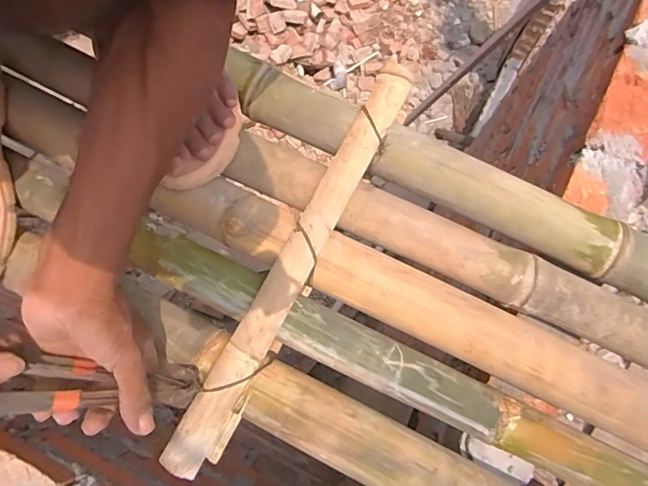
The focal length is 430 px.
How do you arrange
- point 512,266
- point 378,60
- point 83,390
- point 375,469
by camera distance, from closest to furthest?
point 83,390 < point 375,469 < point 512,266 < point 378,60

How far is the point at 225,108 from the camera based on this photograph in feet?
1.42

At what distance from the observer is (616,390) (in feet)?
1.28

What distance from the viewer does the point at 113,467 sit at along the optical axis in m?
0.55

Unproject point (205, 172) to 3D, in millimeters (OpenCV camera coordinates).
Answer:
(-119, -71, 435)

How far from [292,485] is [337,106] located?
680 mm

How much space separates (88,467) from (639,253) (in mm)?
659

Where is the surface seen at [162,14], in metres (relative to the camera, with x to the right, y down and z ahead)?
(-0.108, -0.154, 0.290)

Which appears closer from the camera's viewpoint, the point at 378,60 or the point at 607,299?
the point at 607,299

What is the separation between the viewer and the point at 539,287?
423 mm

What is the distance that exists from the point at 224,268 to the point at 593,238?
0.38 m

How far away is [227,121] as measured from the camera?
0.44 metres

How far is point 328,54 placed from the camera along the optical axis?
2680mm

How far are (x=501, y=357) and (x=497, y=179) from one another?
181 millimetres

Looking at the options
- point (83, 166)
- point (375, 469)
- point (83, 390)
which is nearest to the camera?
point (83, 166)

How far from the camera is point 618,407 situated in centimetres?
38.9

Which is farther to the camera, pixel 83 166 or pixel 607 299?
pixel 607 299

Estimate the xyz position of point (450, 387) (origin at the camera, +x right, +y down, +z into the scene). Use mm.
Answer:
(122, 138, 408)

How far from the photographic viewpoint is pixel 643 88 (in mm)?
530

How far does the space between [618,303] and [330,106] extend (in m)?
0.36

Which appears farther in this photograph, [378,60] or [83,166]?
[378,60]

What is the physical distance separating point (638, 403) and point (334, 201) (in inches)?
13.59

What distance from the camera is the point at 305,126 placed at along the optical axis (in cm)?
45.7
